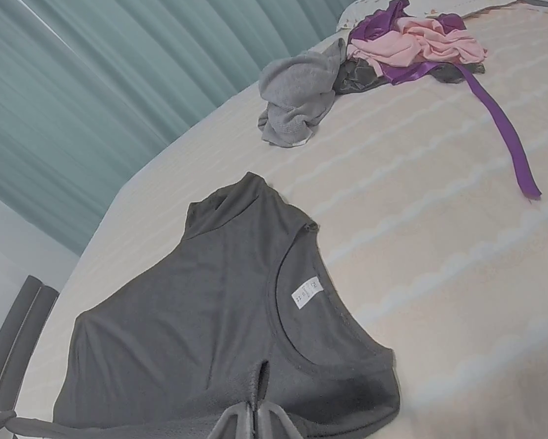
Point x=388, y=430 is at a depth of 123 mm.
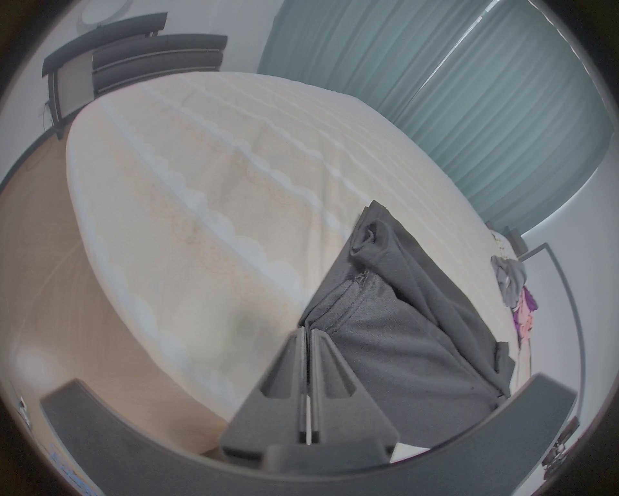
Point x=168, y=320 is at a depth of 69 mm.
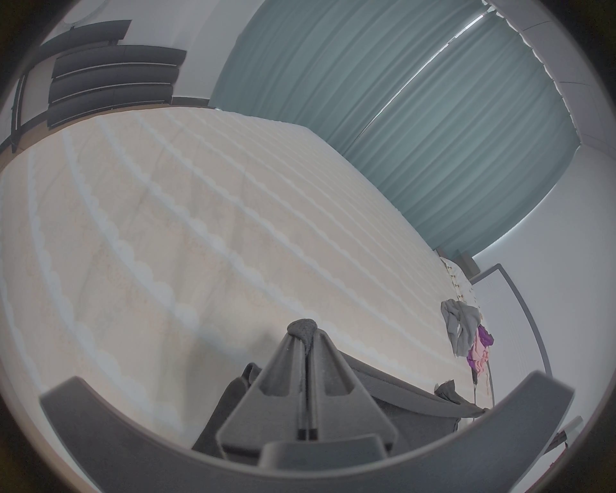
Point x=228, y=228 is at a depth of 196 mm.
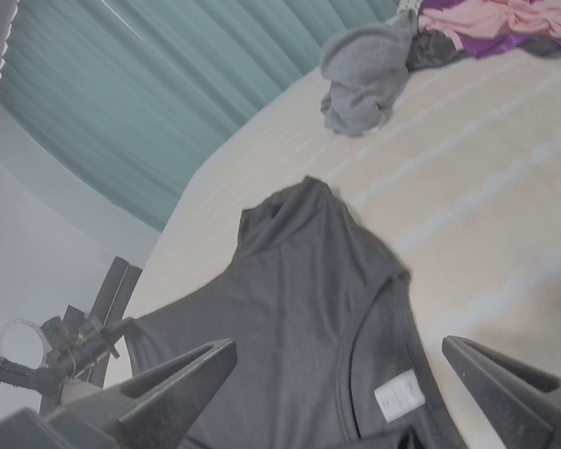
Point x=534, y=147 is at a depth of 107 mm.
